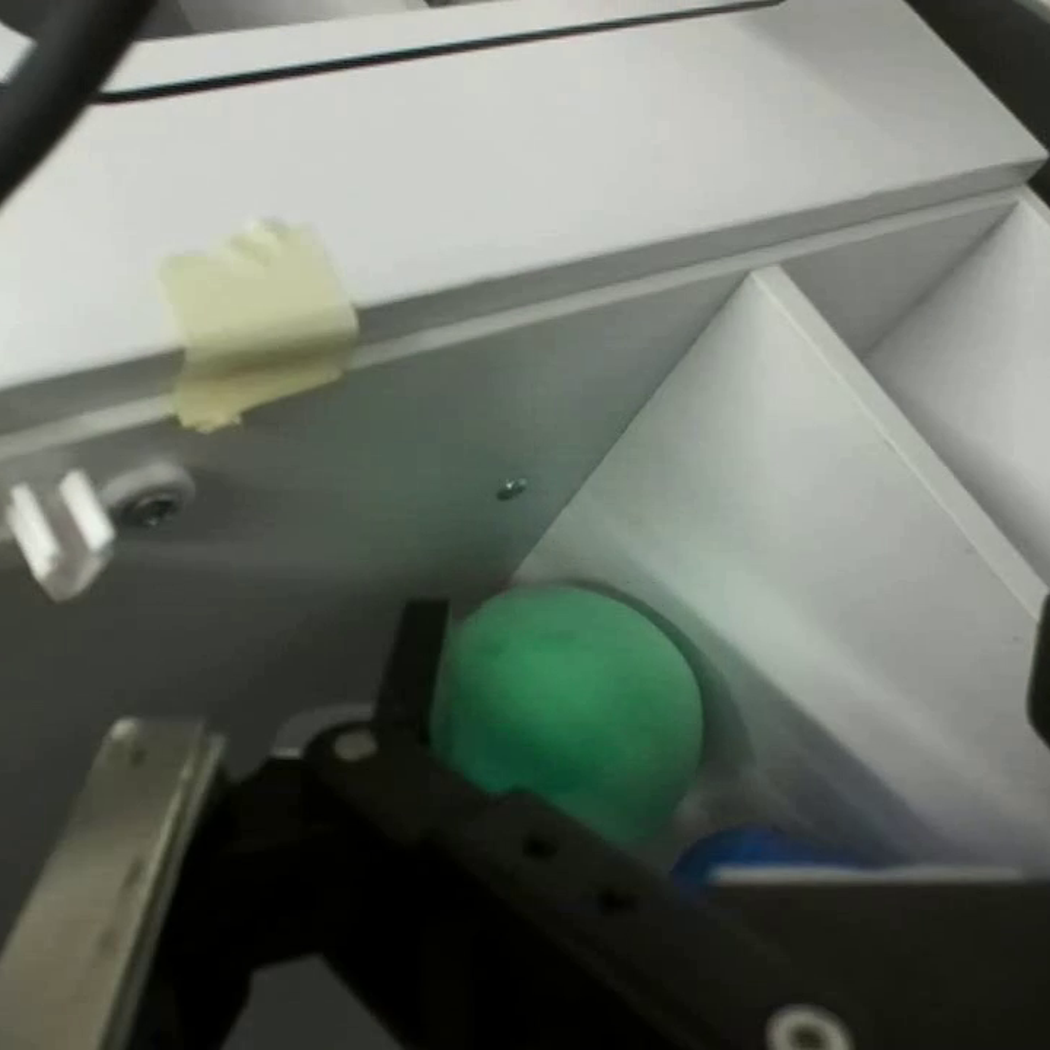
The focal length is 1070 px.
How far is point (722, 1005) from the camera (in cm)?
7.4
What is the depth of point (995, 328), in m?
0.300
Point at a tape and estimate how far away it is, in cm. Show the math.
Location: (261, 308)
Edge pixels: (220, 247), (279, 397)
Apparent size = √((279 - 220)² + (397 - 247)²) = 161 px
Physical size ≈ 2.1 cm
Distance = focal length · physical size / apparent size = 1070 · 2.1 / 161 = 14.0 cm
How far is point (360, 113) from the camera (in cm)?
16.6
